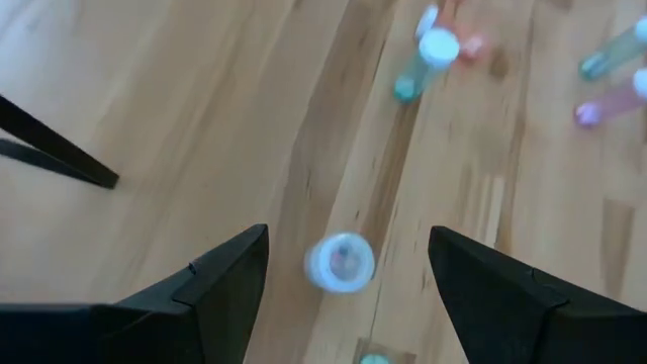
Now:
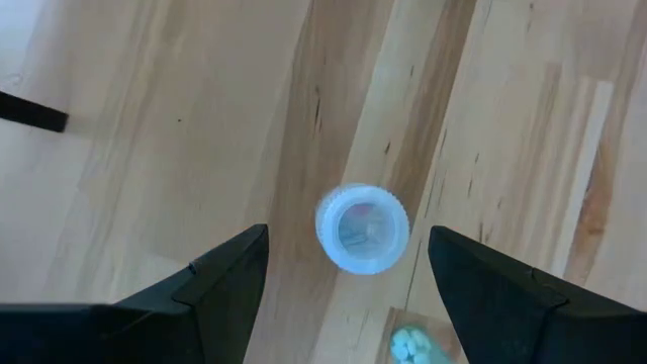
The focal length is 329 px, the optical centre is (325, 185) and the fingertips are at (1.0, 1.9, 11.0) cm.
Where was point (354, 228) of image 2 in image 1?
[335, 267]
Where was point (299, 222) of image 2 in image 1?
[291, 266]
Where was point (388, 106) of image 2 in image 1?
[357, 187]
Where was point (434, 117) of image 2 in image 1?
[388, 196]
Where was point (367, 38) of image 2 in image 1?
[344, 137]
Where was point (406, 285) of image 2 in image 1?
[371, 319]
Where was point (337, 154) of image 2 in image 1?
[321, 216]
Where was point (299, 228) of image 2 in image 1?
[291, 270]
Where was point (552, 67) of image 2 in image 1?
[465, 166]
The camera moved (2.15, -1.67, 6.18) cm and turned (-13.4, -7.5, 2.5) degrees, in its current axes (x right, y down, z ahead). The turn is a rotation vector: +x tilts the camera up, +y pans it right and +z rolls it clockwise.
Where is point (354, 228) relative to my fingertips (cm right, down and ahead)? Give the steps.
Same point in image 1: (335, 267)
Lens distortion: small
Without the rotation = (335, 267) rotated by (13.4, 7.5, -2.5) degrees = (380, 187)
Parallax in y = 187 - 228 = -41 px
Pixels from centre = 187 - 185 = 2 px
Depth = (focal length * move down - pixels from centre * move ahead) / parallax = (329 * (-1.67) - 2 * 6.18) / (-41) = (-549.43 - 12.36) / (-41) = -561.79 / (-41) = 13.7 cm
Right of the camera = (x - centre x) * depth / focal length = (354 - 325) * 13.7 / 329 = 1.2 cm
Down from the camera = (y - centre y) * depth / focal length = (228 - 185) * 13.7 / 329 = 1.8 cm
Offset = (right, down, depth) - fingertips = (1.2, 1.8, 13.7) - (1.0, 1.9, 11.0) = (0.2, -0.1, 2.7) cm
Would closing now pinch that exact spot? no
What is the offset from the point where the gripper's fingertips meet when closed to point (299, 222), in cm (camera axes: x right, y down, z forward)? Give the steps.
Same point in image 1: (291, 266)
Lens distortion: small
Without the rotation = (291, 266) rotated by (13.4, 7.5, -2.5) degrees = (337, 188)
Parallax in x = 337 - 299 = 38 px
Pixels from centre = 337 - 325 = 12 px
Depth = (focal length * move right - pixels from centre * move ahead) / parallax = (329 * 2.15 - 12 * 6.18) / 38 = (707.35 - 74.16) / 38 = 633.19 / 38 = 16.7 cm
Right of the camera = (x - centre x) * depth / focal length = (299 - 325) * 16.7 / 329 = -1.3 cm
Down from the camera = (y - centre y) * depth / focal length = (222 - 185) * 16.7 / 329 = 1.9 cm
Offset = (right, down, depth) - fingertips = (-1.3, 1.9, 16.7) - (1.0, 1.9, 11.0) = (-2.3, 0.0, 5.7) cm
Would closing now pinch that exact spot? no
